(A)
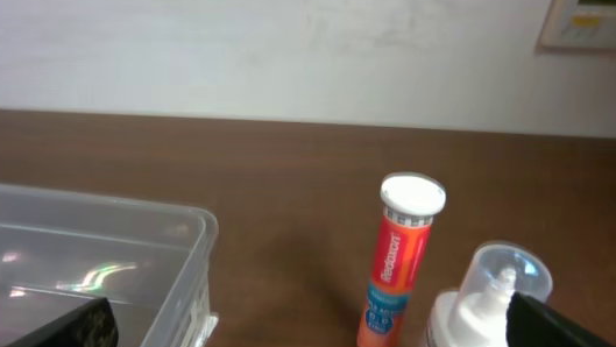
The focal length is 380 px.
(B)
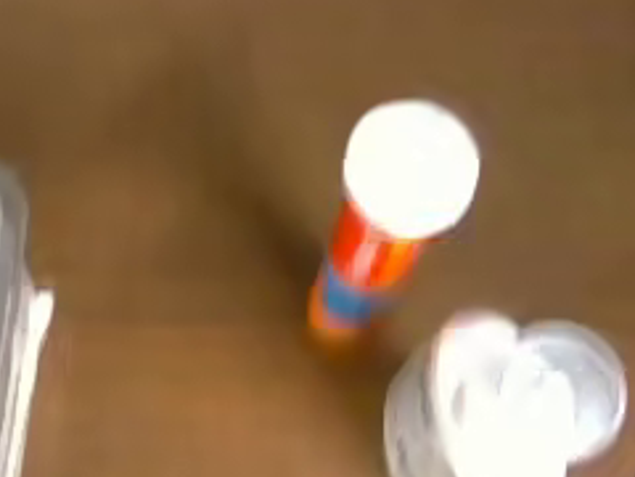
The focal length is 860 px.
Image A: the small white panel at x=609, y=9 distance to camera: 52 cm
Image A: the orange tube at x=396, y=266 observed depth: 21 cm
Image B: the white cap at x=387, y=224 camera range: 23 cm
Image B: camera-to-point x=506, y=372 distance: 23 cm
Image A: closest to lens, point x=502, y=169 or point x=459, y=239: Point x=459, y=239
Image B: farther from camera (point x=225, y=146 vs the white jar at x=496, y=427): Point x=225, y=146
